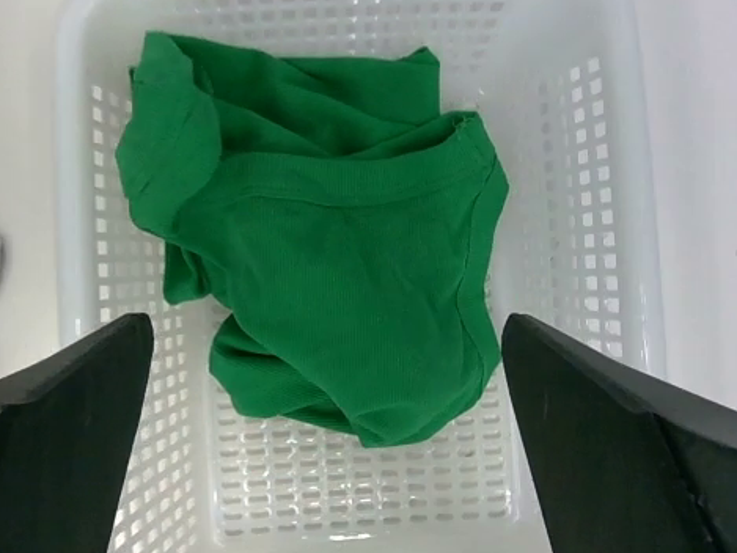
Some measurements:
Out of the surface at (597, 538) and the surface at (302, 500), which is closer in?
The surface at (597, 538)
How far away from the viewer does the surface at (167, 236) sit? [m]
0.306 m
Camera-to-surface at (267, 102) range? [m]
0.315 m
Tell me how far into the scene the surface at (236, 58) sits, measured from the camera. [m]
0.308 m
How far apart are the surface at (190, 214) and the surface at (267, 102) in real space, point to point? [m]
0.071 m
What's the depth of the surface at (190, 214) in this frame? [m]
0.300 m
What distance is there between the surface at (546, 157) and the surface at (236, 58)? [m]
0.174 m
